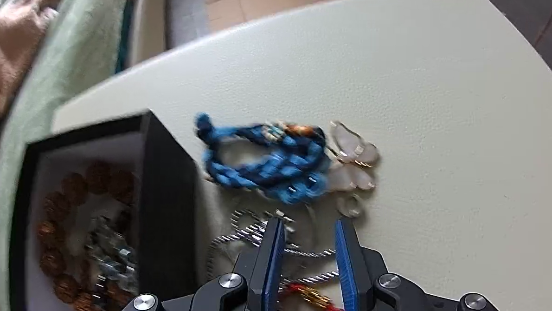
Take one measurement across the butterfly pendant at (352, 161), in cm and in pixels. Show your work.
True span ≈ 3.3 cm
Endpoints: (352, 190), (354, 132)
Apparent span = sqrt((354 - 352)^2 + (190 - 132)^2) = 58 px
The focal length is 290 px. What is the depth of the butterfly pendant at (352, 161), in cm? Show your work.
Distance = focal length * true span / apparent span = 290 * 3.3 / 58 = 16.5 cm
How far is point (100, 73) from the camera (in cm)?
30.8
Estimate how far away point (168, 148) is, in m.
0.13
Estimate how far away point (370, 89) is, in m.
0.18
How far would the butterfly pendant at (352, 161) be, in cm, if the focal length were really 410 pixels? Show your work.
Distance = focal length * true span / apparent span = 410 * 3.3 / 58 = 23.3 cm
